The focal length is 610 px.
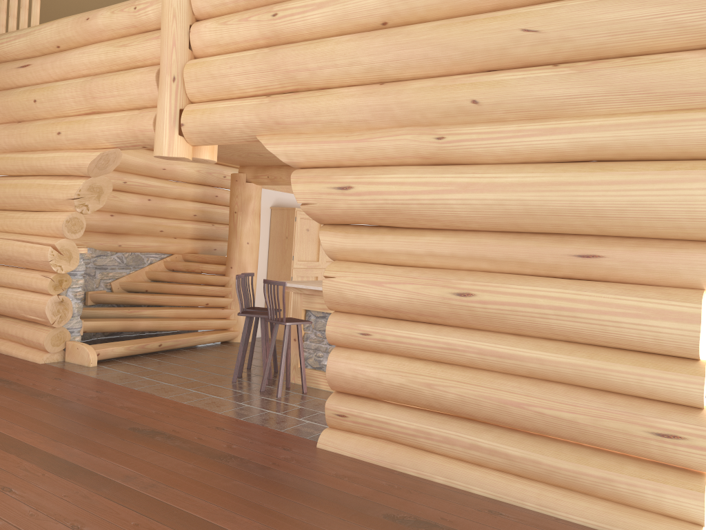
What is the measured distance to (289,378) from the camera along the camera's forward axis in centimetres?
745

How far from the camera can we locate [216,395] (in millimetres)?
6876

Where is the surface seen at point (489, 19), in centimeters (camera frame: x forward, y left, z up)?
(463, -103, 186)

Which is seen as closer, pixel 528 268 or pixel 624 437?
pixel 624 437

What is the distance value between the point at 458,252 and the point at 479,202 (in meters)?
0.46

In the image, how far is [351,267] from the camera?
531 centimetres

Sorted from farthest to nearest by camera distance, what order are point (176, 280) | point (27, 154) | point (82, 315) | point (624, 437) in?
point (176, 280), point (82, 315), point (27, 154), point (624, 437)

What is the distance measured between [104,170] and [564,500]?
6336 mm

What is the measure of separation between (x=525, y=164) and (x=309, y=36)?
252 centimetres

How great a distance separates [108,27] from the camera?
24.0 ft

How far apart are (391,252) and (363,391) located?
120 centimetres

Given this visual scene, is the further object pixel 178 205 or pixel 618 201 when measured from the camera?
pixel 178 205

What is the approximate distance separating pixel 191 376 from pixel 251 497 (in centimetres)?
378

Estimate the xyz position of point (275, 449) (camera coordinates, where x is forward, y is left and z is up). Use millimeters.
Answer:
(5190, 658, -1566)

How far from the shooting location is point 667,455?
3905 millimetres

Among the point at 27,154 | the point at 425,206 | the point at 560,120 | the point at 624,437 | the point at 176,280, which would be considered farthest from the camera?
the point at 176,280

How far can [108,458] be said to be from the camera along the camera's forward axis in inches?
186

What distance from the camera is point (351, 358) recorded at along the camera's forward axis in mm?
5255

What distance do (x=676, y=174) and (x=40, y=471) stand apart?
15.7 feet

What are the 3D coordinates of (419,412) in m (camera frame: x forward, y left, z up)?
(4.97, -0.54, -1.20)

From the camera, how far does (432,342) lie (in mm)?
4827

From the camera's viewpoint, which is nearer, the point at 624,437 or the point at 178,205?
the point at 624,437

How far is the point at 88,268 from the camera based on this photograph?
9652 mm
